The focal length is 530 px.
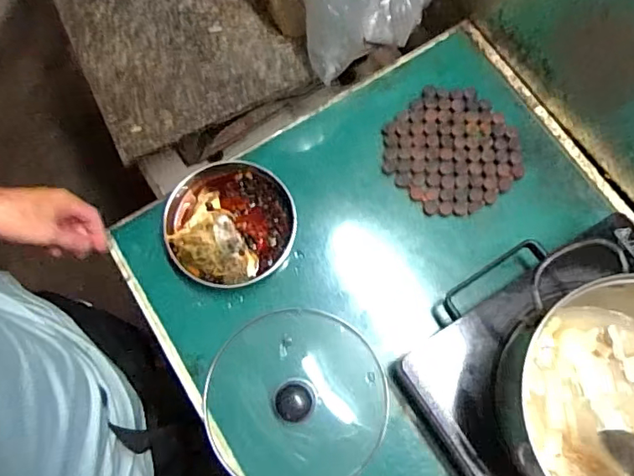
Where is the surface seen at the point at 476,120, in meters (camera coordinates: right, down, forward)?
(0.215, -0.158, 0.717)

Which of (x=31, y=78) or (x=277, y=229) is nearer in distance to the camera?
(x=277, y=229)

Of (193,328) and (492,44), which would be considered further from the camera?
(492,44)

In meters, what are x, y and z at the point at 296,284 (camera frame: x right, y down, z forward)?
(-0.026, 0.058, 0.665)

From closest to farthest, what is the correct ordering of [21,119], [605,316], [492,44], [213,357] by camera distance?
[605,316] < [213,357] < [492,44] < [21,119]

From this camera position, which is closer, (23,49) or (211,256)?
(211,256)

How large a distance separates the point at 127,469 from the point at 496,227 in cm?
51.5

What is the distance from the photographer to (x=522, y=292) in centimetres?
58.0

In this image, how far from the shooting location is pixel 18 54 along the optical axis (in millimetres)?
1786

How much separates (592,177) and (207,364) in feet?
1.819

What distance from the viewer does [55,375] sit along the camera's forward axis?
17.40 inches

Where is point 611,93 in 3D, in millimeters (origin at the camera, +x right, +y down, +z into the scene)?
(376, -184, 679)

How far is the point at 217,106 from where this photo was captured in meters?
0.779

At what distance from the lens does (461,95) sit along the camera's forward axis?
72.3 centimetres

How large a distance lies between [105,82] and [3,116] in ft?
4.007

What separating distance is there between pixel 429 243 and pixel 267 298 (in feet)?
0.719

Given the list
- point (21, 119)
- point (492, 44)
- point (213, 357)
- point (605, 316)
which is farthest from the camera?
point (21, 119)

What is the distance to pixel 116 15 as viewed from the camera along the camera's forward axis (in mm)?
826

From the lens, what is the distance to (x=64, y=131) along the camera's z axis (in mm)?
1804

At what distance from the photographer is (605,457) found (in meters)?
0.520

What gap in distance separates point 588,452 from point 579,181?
1.126ft

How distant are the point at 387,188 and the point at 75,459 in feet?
1.560

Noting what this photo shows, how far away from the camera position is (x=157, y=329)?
66.6 centimetres
